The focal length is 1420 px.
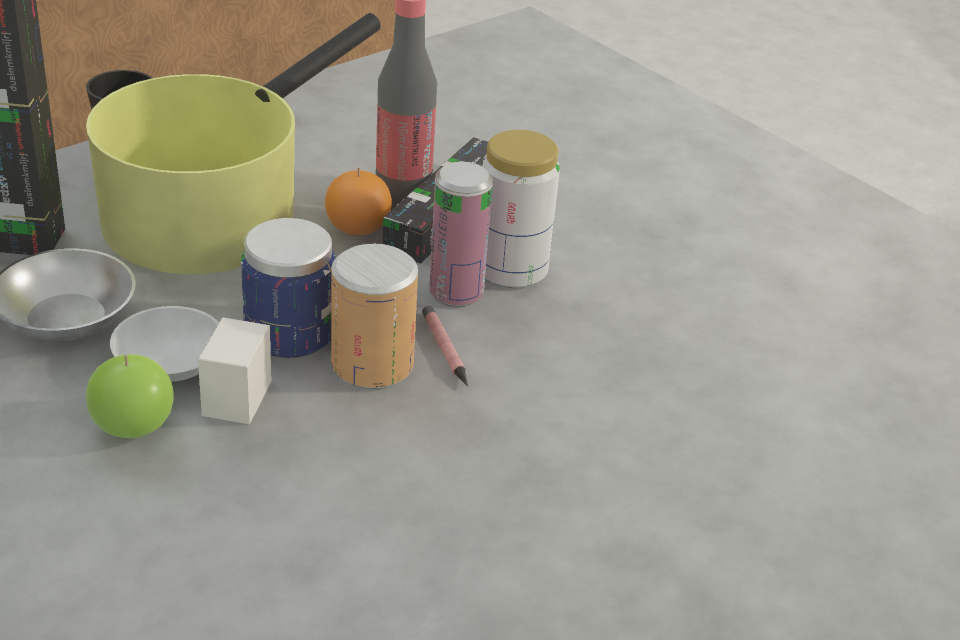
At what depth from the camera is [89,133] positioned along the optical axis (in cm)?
135.3

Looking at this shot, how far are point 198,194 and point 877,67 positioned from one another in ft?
9.012

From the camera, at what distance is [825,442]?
123.4 cm

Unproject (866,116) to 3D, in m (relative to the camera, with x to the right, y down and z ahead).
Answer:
(0.942, -0.496, 3.456)

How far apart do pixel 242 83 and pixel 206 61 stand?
517mm

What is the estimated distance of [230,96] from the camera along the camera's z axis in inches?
58.01

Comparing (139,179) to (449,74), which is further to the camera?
(449,74)

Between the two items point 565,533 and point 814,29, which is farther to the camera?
point 814,29

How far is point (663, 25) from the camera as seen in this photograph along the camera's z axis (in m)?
3.808

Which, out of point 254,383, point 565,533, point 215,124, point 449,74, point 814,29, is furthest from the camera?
point 814,29

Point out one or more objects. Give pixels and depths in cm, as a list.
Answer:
- bowl (166,338): 128.4 cm
- can (373,315): 120.0 cm

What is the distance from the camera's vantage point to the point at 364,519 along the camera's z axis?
3.680ft

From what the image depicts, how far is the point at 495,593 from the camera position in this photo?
3.502 ft

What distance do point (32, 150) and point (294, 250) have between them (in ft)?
0.923

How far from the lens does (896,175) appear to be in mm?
3230

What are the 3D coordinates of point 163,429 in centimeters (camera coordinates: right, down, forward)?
(-26.6, 9.2, 119.2)

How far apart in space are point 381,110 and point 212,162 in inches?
8.32

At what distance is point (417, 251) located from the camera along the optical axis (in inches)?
55.47
